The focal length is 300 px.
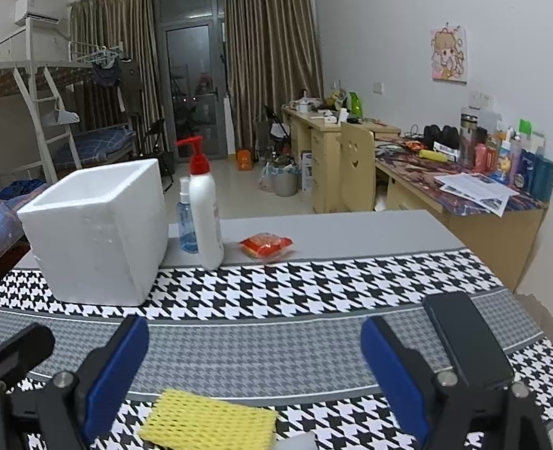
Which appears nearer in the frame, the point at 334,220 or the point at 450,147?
the point at 334,220

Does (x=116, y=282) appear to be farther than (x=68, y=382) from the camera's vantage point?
Yes

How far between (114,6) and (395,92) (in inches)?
143.01

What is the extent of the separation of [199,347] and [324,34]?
373.6 centimetres

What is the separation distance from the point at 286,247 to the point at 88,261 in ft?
1.020

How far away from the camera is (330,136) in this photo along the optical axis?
176.8cm

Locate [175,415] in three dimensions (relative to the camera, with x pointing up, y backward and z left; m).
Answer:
(-0.167, -0.208, 0.086)

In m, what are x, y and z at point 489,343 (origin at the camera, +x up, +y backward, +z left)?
(-0.137, -0.263, -0.260)

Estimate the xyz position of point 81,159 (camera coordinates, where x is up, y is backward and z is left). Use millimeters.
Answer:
(729, -2575, 2063)

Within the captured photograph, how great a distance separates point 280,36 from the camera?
3195mm

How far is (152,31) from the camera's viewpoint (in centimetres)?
291.2

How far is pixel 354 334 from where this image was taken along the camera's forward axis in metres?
0.319

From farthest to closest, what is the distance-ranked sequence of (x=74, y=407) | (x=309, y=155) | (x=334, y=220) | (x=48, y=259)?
(x=309, y=155) > (x=334, y=220) > (x=48, y=259) > (x=74, y=407)

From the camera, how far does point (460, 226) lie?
2.180 feet

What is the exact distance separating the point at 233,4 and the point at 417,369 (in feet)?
13.348

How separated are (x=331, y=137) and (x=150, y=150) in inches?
85.58

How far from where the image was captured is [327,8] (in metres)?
2.678

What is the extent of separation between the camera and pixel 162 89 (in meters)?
3.405

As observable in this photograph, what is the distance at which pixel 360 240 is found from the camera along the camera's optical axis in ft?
1.679

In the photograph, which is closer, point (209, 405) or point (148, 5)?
point (209, 405)

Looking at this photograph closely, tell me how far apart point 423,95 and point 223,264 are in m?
1.630

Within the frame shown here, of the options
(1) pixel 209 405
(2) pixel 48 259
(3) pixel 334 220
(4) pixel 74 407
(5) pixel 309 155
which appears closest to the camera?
(4) pixel 74 407

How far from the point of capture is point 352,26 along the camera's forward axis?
7.238ft
